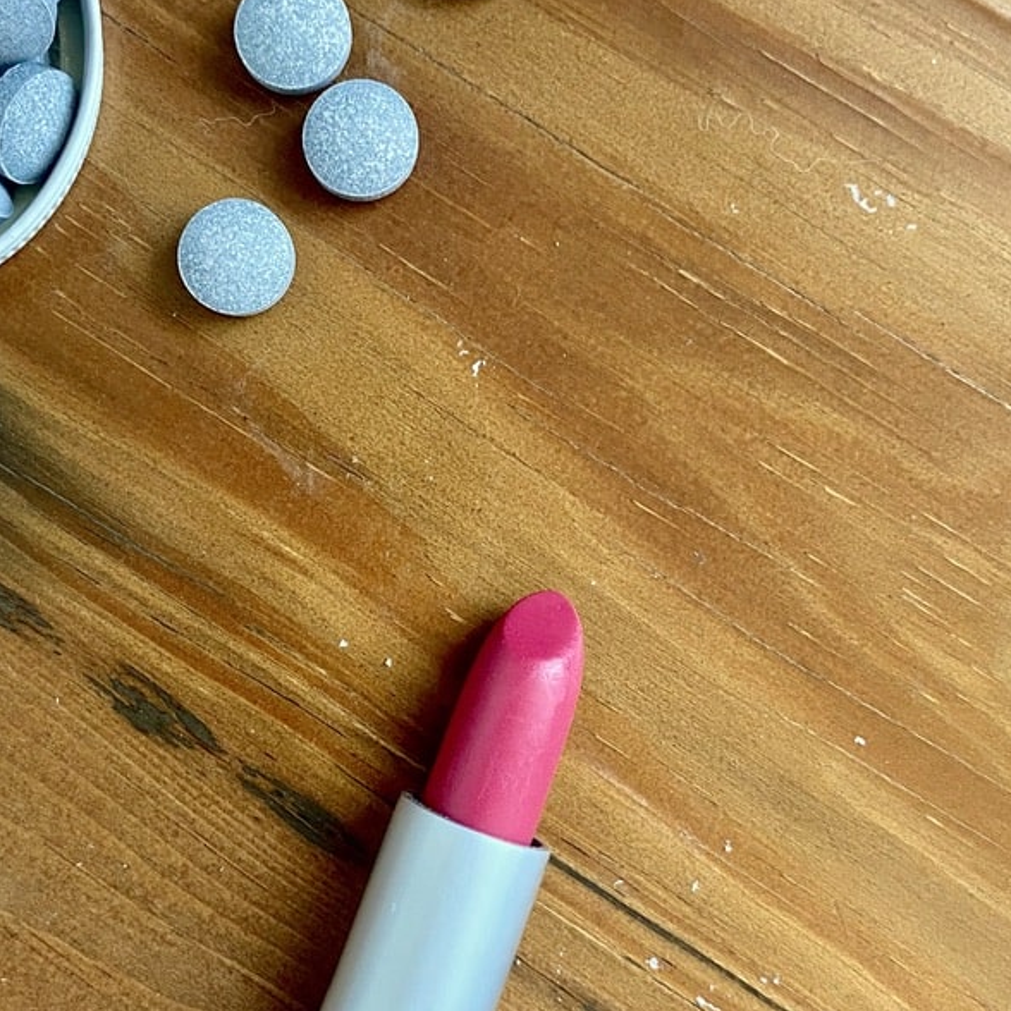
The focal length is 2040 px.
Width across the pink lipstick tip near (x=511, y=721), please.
1.0 centimeters
